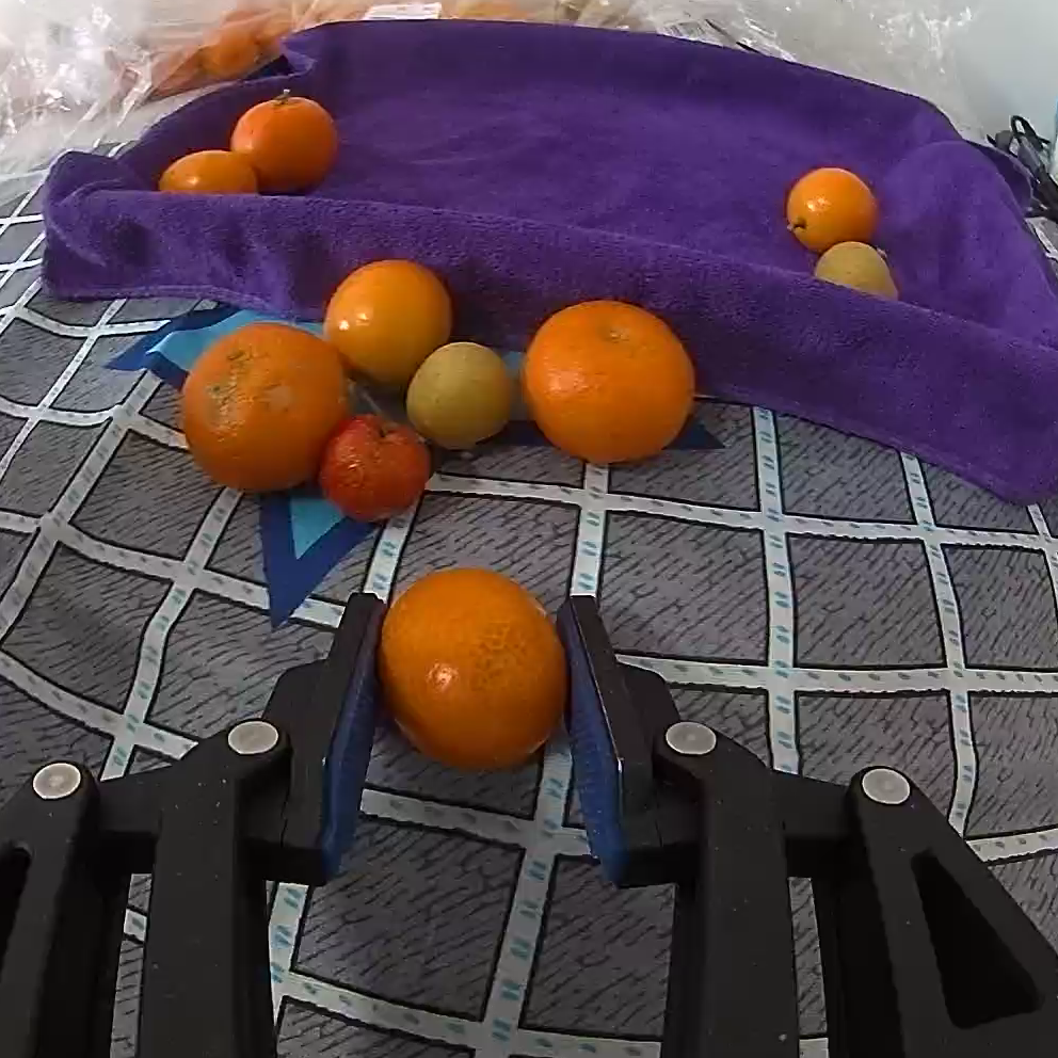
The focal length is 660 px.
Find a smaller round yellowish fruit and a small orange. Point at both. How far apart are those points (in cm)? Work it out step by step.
Smaller round yellowish fruit: pixel (461, 391), depth ≈ 14.8 cm
Small orange: pixel (467, 661), depth ≈ 9.6 cm
Difference in the image plane ≈ 4.5 cm
Depth difference = 14.8 - 9.6 = 5.2 cm
Total distance = sqrt(difference in the image plane^2 + depth difference^2) = sqrt(4.5^2 + 5.2^2) = 6.9 cm
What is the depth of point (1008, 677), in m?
0.105
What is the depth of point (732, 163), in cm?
24.2
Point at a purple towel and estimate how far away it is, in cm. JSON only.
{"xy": [544, 165], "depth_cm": 24.0}
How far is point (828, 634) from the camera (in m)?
0.120
